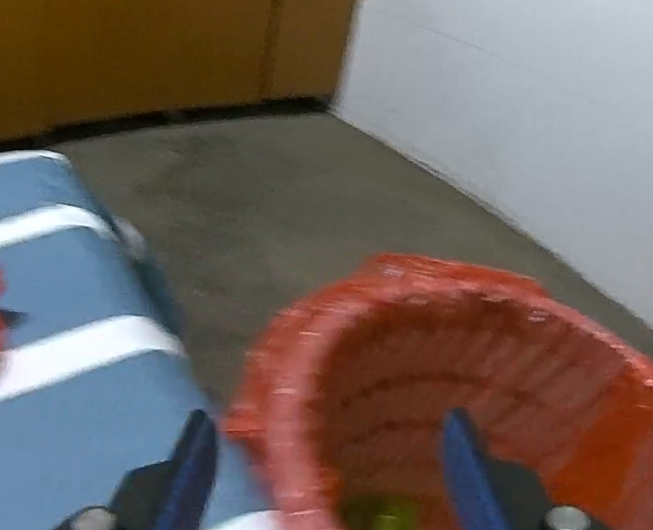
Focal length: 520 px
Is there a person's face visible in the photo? No, there is no face visible in the photo.
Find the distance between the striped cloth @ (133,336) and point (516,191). approximately 1.51 meters
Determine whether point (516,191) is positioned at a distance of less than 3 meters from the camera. yes
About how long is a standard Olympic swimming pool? A standard Olympic swimming pool is 50 metres long.
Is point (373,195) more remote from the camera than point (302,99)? no
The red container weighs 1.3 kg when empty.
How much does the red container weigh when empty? 1.3 kg
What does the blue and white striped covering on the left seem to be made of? It seems to be made of fabric.
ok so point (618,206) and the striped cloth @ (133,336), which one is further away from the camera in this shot point (618,206)
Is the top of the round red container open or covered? The top of the container is open.
